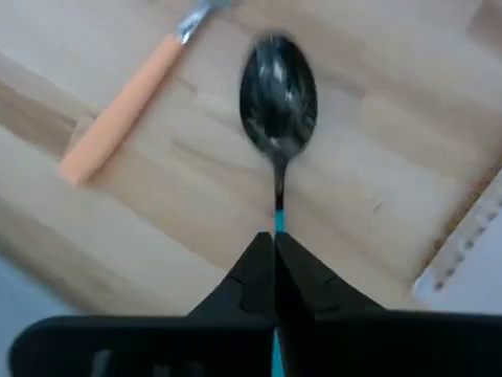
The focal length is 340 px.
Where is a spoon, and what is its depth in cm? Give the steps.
Pixel: (277, 94)
Edge pixels: (246, 133), (312, 133)
Size in the image = 312 - 246 = 66 px
True size ~ 3.7 cm
Distance = focal length * true size / size in the image = 340 * 3.7 / 66 = 19.1 cm
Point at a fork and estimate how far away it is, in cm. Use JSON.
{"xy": [130, 96], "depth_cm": 21.7}
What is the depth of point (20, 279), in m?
0.249
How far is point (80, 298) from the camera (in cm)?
24.2
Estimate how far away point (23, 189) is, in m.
0.247
